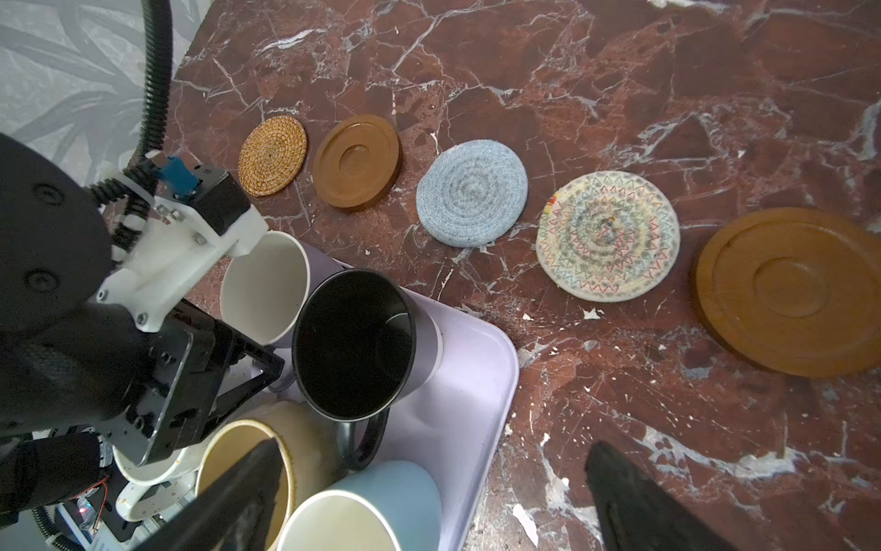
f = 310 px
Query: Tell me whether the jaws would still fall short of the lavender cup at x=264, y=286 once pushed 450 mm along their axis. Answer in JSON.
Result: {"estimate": false}
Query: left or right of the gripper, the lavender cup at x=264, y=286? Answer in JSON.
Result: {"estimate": "left"}
